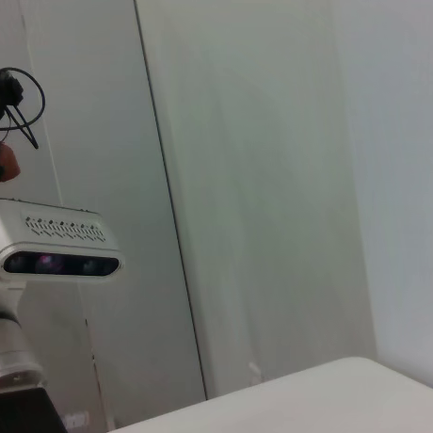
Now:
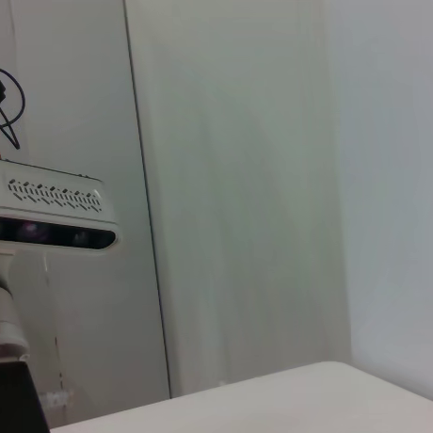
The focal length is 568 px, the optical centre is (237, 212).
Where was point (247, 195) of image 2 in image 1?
[265, 186]
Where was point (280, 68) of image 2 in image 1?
[291, 57]
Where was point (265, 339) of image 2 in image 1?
[291, 328]
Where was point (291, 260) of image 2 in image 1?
[312, 251]
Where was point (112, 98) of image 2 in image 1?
[127, 91]
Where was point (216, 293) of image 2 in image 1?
[241, 282]
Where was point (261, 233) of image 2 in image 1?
[281, 224]
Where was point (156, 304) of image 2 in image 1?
[184, 293]
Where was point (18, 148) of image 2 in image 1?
[37, 147]
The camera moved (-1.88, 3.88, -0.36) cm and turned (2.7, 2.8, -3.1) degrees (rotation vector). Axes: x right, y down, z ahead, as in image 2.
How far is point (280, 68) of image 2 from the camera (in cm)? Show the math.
Match in image 1: (291, 57)
Lens distortion: small
Without the rotation = (291, 57) rotated by (-2.7, -2.8, 3.1) degrees = (270, 88)
Disparity in y = 88 - 68 = 20 px
Pixels from centre = 88 - 212 = -124 px
Depth = (focal length · move down - pixels from centre · move ahead) / disparity = (568 · 3.88 - (-124) · (-0.36)) / 20 = (2203.84 - 44.64) / 20 = 2159.2 / 20 = 108.0 cm
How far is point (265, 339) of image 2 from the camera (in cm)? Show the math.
Match in image 1: (291, 328)
Lens distortion: small
Without the rotation = (291, 328) rotated by (-2.7, -2.8, 3.1) degrees = (256, 358)
Disparity in y = 358 - 339 = 19 px
Pixels from centre = 358 - 212 = 146 px
Depth = (focal length · move down - pixels from centre · move ahead) / disparity = (568 · 3.88 - 146 · (-0.36)) / 19 = (2203.84 - (-52.56)) / 19 = 2256.4 / 19 = 118.8 cm
